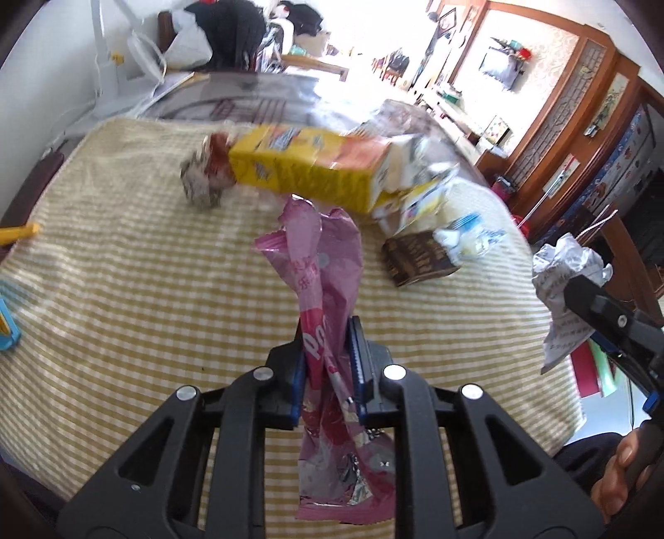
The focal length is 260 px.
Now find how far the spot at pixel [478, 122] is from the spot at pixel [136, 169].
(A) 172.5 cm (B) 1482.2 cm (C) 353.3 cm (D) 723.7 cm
(C)
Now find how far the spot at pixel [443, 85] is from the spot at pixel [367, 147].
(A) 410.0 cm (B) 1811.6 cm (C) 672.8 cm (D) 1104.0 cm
(A)
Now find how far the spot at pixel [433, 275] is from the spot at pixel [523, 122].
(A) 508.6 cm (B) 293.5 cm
(B)
